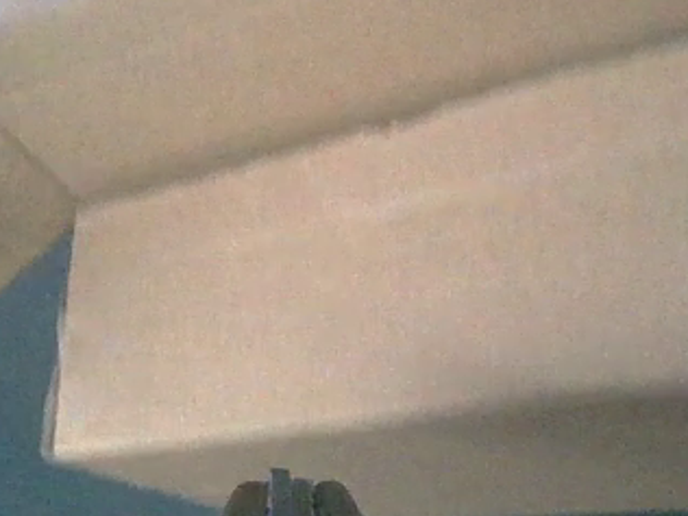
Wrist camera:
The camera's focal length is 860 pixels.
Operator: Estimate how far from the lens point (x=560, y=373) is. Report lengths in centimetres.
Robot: 12.0 cm
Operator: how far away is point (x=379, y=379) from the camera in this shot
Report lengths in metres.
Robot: 0.132 m
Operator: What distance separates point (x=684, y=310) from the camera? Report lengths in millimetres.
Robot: 115 mm
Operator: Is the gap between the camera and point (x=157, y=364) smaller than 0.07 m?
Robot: no
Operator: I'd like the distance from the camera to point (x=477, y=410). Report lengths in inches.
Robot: 4.9 in
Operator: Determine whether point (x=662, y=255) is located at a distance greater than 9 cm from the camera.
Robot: yes
